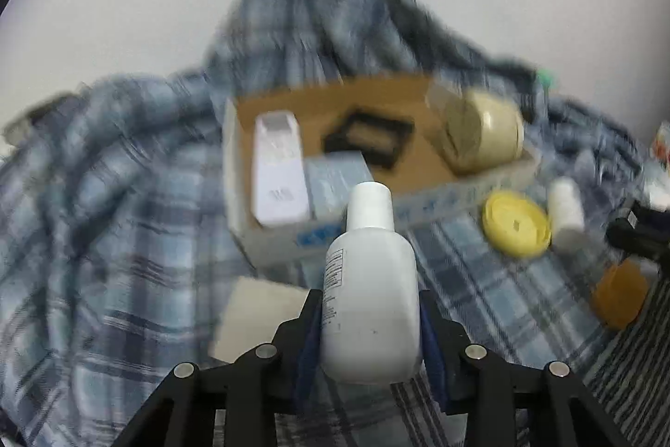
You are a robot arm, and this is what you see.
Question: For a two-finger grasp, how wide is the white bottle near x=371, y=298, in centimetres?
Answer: approx. 3.5 cm

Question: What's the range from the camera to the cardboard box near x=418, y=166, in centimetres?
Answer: approx. 24.1 cm

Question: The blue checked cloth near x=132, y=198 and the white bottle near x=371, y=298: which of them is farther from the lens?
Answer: the blue checked cloth

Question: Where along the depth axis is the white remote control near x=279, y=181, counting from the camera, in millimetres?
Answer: approx. 196 mm

